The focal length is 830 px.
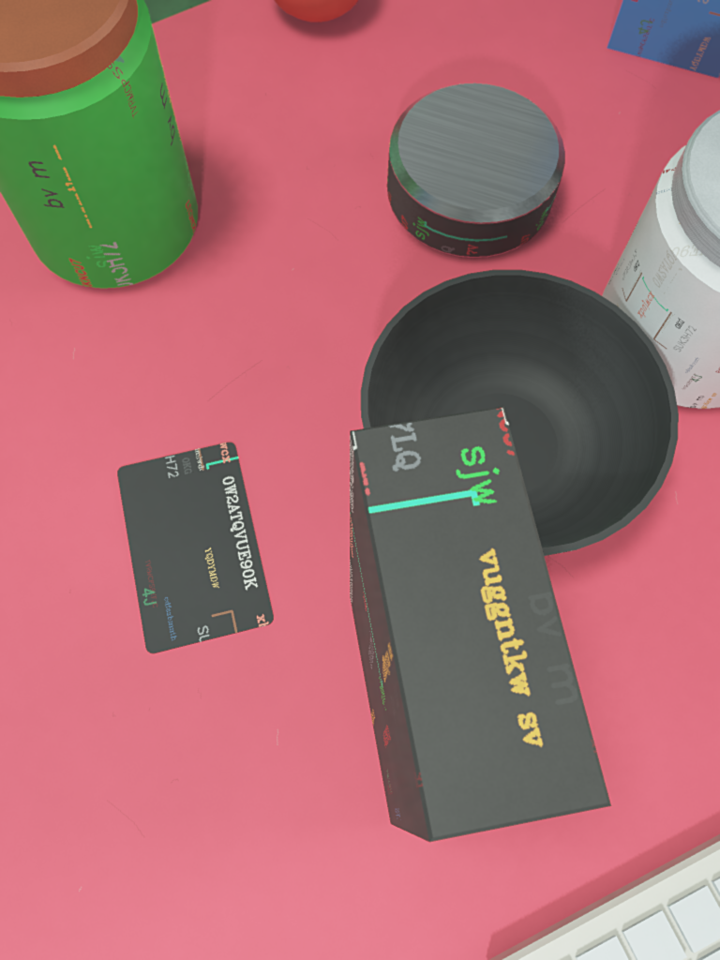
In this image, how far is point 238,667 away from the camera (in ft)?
1.12

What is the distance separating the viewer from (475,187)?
389 mm

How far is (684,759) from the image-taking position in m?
0.33

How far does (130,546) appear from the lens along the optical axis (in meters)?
0.36

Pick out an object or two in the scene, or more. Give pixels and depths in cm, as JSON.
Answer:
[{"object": "bowl", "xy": [548, 387], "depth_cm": 38.4}, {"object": "can", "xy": [473, 170], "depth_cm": 39.3}]

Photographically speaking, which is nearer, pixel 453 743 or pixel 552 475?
pixel 453 743

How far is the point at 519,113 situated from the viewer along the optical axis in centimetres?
40.6

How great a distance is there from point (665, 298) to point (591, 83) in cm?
19.4

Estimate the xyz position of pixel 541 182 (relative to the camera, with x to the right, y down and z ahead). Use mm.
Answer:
(85, -139, 391)

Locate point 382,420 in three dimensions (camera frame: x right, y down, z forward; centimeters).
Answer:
(0.9, -2.5, 35.5)

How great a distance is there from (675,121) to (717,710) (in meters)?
0.31

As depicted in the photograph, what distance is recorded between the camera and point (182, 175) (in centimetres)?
38.1

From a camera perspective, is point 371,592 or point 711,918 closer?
point 371,592

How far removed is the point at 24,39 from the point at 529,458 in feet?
0.83

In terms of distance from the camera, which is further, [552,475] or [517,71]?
[517,71]

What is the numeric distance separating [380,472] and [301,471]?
18.6cm

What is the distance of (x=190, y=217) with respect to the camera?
0.40m

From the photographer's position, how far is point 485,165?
1.293 ft
